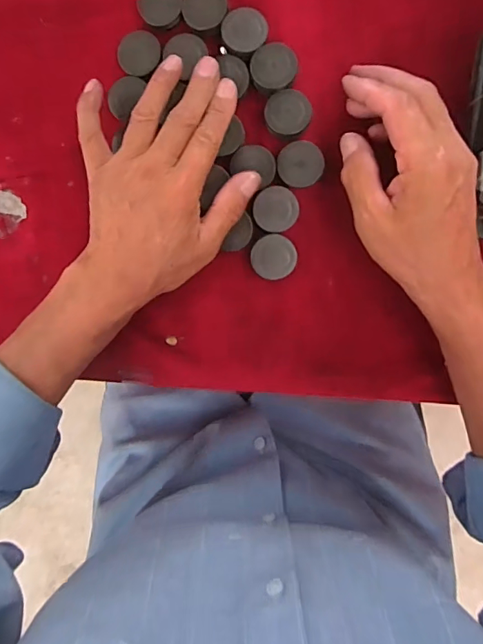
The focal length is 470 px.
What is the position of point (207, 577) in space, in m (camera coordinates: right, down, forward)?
(-0.023, 0.160, 0.334)

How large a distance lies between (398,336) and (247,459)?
196mm

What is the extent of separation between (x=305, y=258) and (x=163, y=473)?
27.2cm

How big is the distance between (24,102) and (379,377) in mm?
348

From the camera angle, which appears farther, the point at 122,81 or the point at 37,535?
the point at 37,535

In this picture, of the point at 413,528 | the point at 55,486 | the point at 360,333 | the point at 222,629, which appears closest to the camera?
the point at 222,629

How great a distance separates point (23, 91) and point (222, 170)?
0.178 metres

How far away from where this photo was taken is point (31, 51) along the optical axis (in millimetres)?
339

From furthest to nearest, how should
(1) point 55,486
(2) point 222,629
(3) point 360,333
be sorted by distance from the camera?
1. (1) point 55,486
2. (3) point 360,333
3. (2) point 222,629

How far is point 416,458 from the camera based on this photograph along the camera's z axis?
0.550 meters

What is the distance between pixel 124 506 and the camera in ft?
1.643

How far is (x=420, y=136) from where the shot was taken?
0.267 meters

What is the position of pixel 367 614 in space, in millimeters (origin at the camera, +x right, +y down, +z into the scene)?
(73, 169, 318)

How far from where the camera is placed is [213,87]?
12.30 inches

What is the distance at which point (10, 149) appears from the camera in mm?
357

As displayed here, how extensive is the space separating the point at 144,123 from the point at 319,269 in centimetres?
16.3

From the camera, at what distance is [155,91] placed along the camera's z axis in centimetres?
30.1

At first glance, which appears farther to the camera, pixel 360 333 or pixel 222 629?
pixel 360 333

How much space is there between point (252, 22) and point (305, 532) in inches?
14.85

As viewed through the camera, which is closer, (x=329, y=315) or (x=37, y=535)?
(x=329, y=315)

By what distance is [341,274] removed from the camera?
35.3 centimetres

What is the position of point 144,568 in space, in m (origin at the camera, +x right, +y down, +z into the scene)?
(-0.063, 0.152, 0.324)

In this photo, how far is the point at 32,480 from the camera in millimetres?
364
